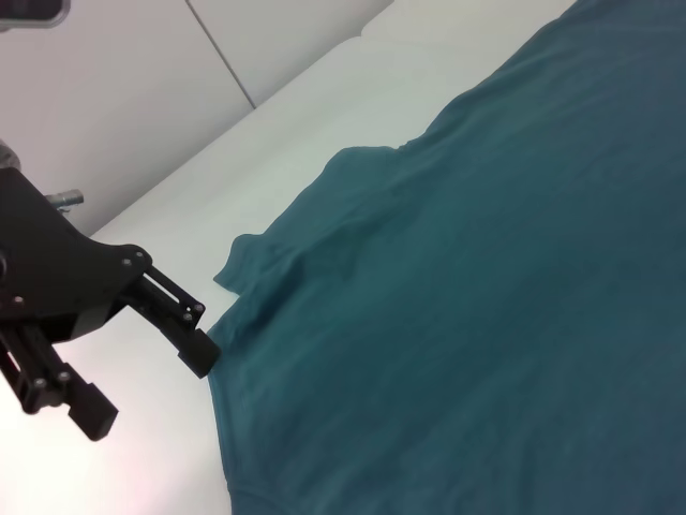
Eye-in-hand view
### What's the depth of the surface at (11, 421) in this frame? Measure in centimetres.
~55.7 centimetres.

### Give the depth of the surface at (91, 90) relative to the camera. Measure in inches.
~28.1 inches.

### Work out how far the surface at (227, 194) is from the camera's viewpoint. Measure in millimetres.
~676 millimetres.

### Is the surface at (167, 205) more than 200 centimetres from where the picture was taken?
No.

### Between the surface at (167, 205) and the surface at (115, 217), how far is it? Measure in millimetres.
~104 millimetres.

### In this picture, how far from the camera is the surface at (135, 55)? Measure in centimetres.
~72.5 centimetres.

